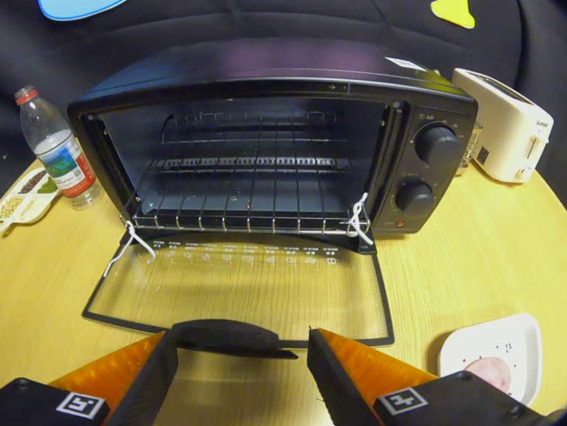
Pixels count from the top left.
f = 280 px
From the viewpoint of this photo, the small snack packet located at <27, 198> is 12.6 inches away.
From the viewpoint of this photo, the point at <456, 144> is 7.1 inches away.
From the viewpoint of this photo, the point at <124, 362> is 3.7 inches away.
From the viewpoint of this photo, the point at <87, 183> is 12.1 inches away.
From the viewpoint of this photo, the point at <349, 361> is 4.3 inches away.
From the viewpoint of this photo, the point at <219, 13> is 16.6 inches away.
